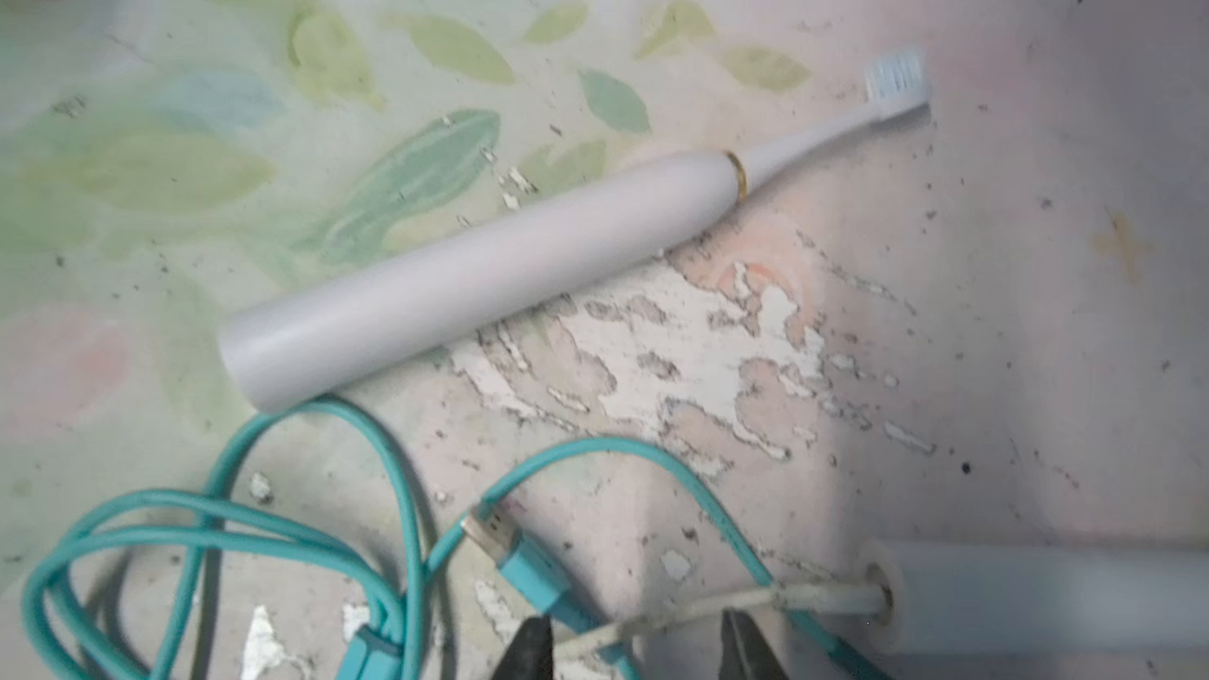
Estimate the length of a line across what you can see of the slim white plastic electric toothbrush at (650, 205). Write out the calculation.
Physical size: about 23.0 cm
Edge pixels: (230, 373), (929, 95)
Apparent size = sqrt((929 - 230)^2 + (373 - 95)^2) = 752 px
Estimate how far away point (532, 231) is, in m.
0.146
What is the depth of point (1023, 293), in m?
0.185
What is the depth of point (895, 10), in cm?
21.0
